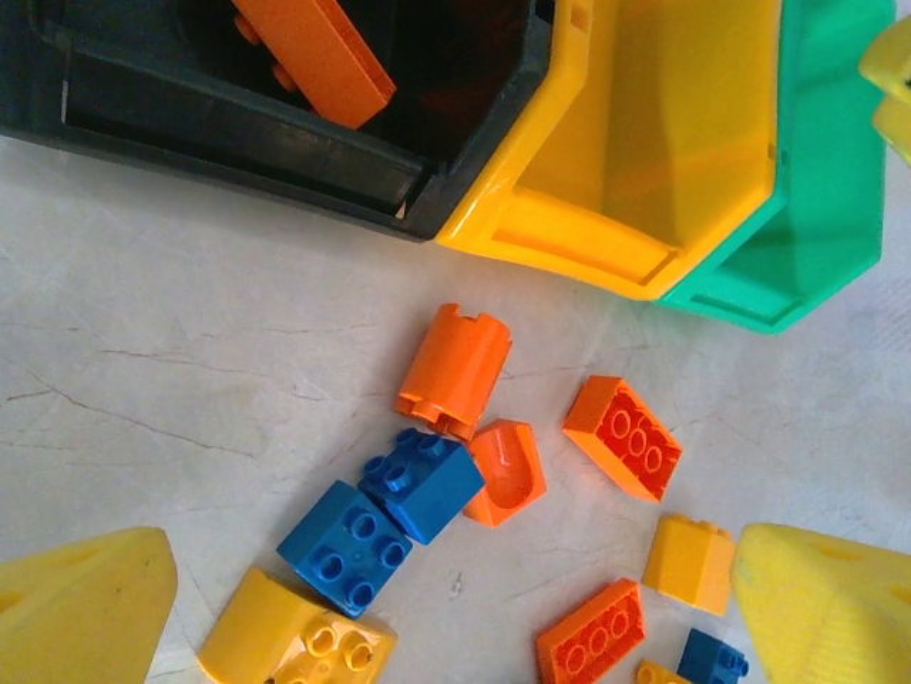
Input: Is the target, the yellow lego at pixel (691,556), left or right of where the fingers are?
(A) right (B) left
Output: A
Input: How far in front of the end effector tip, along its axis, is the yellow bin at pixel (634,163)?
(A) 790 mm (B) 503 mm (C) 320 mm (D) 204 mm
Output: D
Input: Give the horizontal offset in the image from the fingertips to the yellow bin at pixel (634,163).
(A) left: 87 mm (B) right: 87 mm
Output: B
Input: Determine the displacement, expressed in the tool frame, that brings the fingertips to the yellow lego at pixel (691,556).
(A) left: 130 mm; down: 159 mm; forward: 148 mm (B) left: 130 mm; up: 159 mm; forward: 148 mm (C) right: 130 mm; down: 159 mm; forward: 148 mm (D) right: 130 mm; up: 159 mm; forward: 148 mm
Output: C
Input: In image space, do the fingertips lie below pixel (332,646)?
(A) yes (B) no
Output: B
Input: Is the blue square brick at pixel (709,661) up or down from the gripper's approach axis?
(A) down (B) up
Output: A
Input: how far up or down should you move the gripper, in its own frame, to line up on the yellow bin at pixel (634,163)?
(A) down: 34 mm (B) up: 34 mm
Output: B
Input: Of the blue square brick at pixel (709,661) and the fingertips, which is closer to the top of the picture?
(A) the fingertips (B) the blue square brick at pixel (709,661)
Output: A
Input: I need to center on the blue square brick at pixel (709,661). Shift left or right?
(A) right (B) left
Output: A
